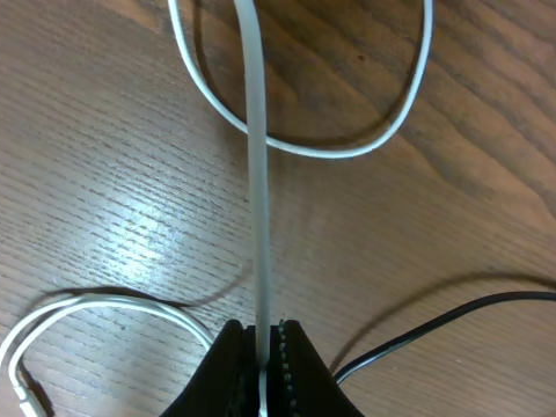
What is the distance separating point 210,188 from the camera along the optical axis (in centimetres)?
16.5

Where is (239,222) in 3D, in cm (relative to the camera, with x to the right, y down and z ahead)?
(-1.8, 0.7, 17.2)

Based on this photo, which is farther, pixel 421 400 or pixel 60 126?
pixel 421 400

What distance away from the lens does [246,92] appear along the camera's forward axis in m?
0.155

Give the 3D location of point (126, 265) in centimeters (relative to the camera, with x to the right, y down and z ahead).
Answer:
(-7.0, 2.7, 17.1)

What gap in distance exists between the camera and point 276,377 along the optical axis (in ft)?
0.256

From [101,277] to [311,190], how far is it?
10.5 centimetres

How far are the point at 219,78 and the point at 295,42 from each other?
0.034 meters

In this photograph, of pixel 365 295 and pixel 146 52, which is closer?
pixel 146 52

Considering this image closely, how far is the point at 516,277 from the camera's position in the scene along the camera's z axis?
19.9 cm

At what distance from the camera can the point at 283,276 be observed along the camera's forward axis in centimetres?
18.3

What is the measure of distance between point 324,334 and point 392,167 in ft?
0.299

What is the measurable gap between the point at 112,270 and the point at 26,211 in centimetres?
4.5

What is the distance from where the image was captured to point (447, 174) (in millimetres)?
177

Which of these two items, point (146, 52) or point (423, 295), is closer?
point (146, 52)

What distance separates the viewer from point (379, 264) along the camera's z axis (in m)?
0.187

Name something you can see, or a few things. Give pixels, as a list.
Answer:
- thin white flexible cord (258, 174)

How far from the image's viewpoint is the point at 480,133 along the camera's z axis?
0.173 meters
